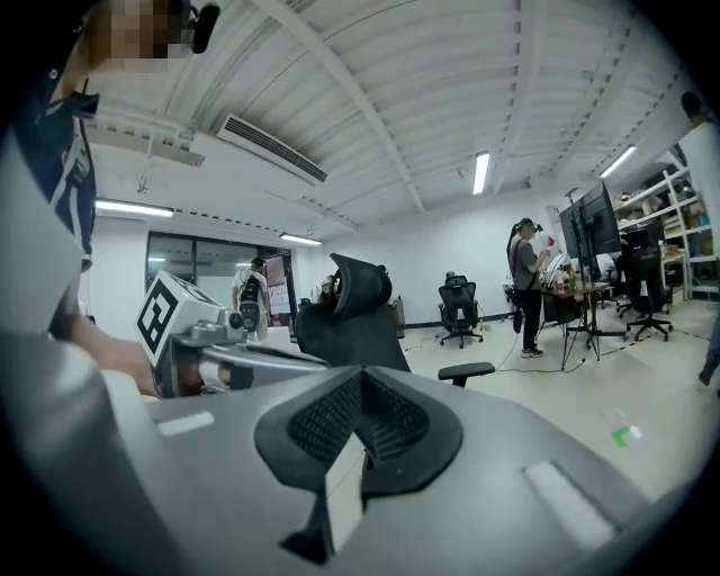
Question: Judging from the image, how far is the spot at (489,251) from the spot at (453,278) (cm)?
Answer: A straight line from the spot at (489,251) to the spot at (453,278) would be 161.1 cm long.

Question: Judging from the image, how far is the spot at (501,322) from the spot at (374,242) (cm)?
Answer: A straight line from the spot at (501,322) to the spot at (374,242) would be 335.3 cm long.

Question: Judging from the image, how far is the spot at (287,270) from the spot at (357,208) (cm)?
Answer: A straight line from the spot at (287,270) to the spot at (357,208) would be 269.6 cm long.

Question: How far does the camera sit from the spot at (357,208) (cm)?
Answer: The depth of the spot at (357,208) is 347.7 cm.

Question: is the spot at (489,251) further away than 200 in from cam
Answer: nope

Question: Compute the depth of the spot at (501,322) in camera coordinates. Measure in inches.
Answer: The z-distance from the camera to the spot at (501,322) is 110.4 in.

